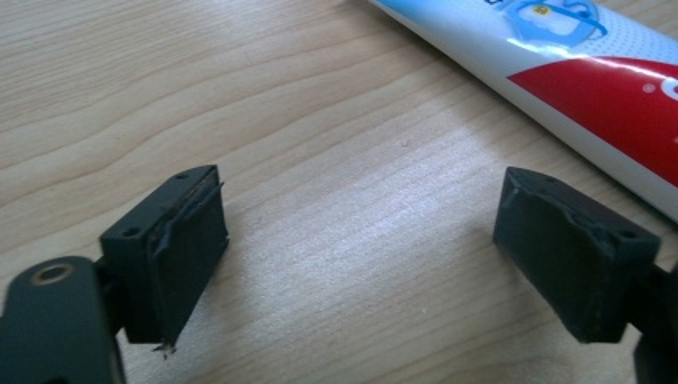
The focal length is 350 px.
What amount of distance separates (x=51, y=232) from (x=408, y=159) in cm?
11.2

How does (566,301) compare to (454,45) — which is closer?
(566,301)

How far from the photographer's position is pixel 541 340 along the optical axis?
9.4 centimetres

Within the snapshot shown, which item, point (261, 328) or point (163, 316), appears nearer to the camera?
point (163, 316)

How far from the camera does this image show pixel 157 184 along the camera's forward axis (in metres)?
0.11

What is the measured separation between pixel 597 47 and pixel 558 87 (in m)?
0.01

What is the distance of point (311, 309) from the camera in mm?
95

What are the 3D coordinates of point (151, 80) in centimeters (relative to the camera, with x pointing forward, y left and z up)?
(12.7, 6.9, 4.1)

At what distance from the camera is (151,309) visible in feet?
0.20

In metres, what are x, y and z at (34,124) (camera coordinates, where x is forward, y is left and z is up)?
(0.118, 0.104, 0.023)

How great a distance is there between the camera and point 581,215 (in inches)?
2.69

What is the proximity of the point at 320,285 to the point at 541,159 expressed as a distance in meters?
0.09

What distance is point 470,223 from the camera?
0.11 metres

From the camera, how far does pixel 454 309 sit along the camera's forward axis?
9.6 cm

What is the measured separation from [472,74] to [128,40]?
132 mm

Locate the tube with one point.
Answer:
(592, 87)

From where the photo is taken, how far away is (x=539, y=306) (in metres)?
0.10

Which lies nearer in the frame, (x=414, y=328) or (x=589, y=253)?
(x=589, y=253)
